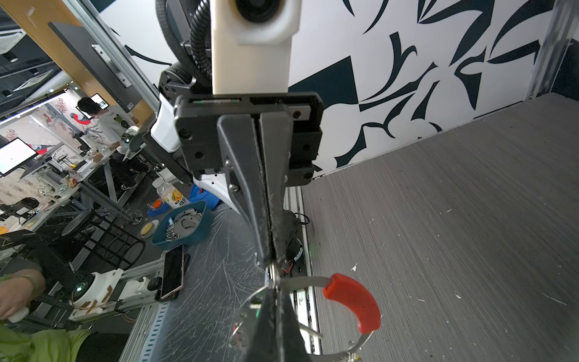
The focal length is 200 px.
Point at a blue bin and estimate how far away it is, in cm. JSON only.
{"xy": [200, 234], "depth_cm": 73.8}
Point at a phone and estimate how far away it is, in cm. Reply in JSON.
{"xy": [173, 269], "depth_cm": 68.1}
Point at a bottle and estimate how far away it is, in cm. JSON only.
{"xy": [167, 192], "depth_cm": 83.3}
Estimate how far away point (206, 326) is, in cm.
52.6
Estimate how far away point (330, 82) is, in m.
0.588
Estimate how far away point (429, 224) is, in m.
0.456
